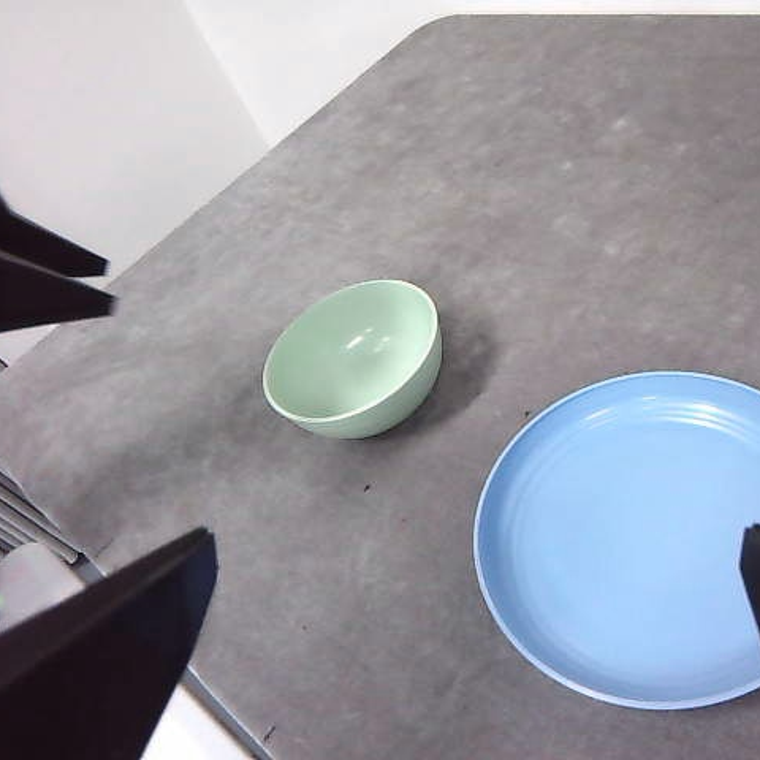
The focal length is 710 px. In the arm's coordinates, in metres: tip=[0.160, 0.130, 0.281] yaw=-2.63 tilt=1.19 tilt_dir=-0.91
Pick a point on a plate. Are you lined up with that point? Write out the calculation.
Plate: pixel (667, 532)
Spot straight below the gripper: below the picture
Error right in the picture ≈ 0.019 m
Error up in the picture ≈ 0.158 m
Picture right, in the arm's axes = (cos(yaw), sin(yaw)) = (cos(-2.63), sin(-2.63)) = (-0.872, -0.490)
Picture up, in the arm's axes = (-sin(yaw), cos(yaw)) = (0.490, -0.872)
Move = error right × picture right + error up × picture up = 0.019 × (-0.872, -0.490) + 0.158 × (0.490, -0.872) = (0.061, -0.147) m
New position = tip + move = (0.160, 0.130) + (0.061, -0.147) = (0.221, -0.017) m
Length of the move = √(0.061² + (-0.147)²) = 0.159 m
Lined up (within 0.02 m)? 0.159 ≥ 0.02, so no
